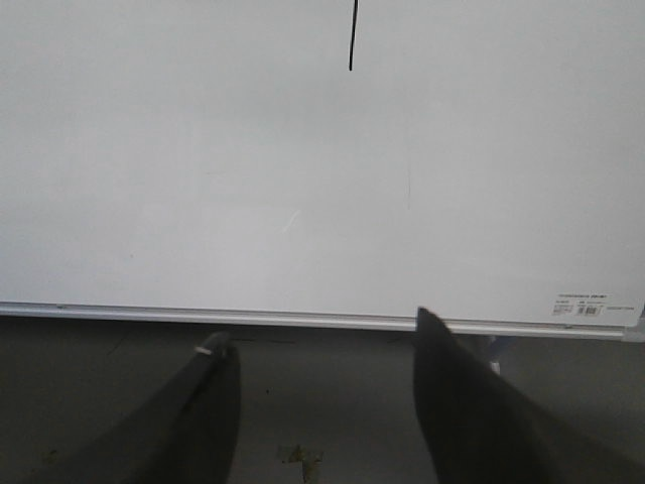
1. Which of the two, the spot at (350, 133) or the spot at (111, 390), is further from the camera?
The spot at (111, 390)
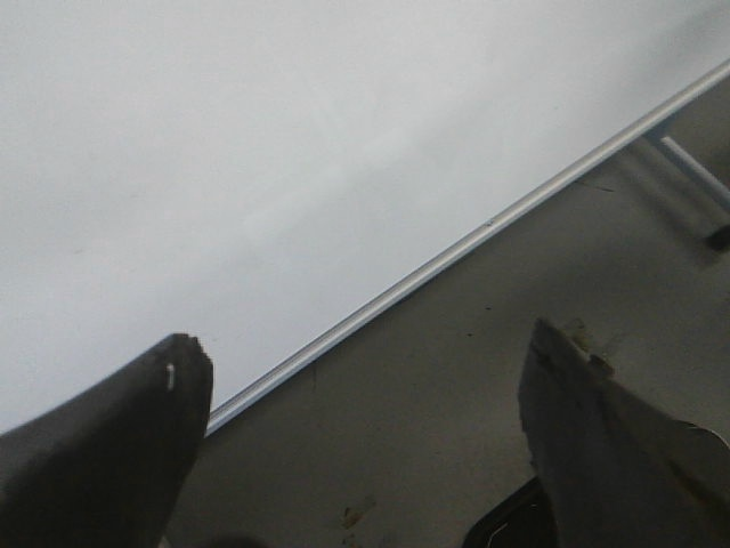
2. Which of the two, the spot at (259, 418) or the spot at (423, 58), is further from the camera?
The spot at (259, 418)
